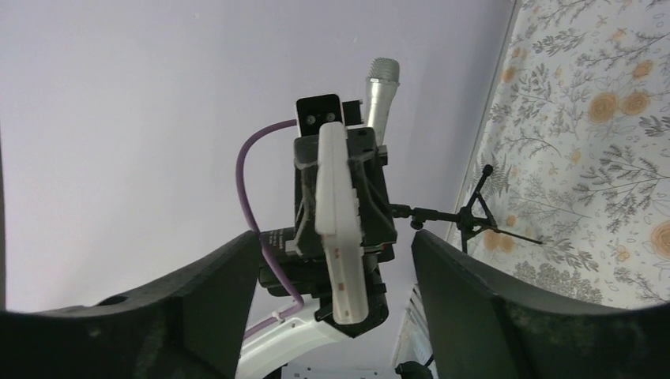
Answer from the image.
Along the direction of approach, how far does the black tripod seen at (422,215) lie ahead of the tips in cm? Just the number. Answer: 25.1
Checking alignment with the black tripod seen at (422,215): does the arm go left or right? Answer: right
